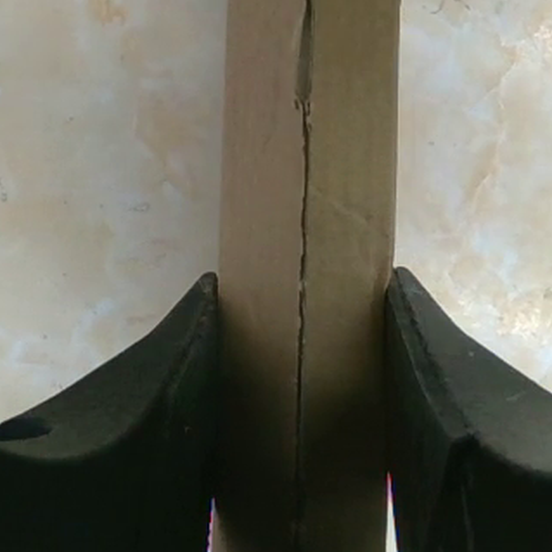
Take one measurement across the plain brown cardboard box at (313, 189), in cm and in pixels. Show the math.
Physical size ≈ 2.9 cm
Opposite edges: (222, 187), (394, 192)
Apparent size = √((394 - 222)² + (192 - 187)²) = 172 px
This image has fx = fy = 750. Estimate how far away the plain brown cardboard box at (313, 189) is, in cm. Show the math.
Depth = focal length · physical size / apparent size = 750 · 2.9 / 172 = 12.6 cm
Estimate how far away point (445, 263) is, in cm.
26.2
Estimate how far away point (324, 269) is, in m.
0.118
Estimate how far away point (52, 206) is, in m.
0.264
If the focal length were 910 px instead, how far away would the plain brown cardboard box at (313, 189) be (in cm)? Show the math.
Depth = focal length · physical size / apparent size = 910 · 2.9 / 172 = 15.3 cm
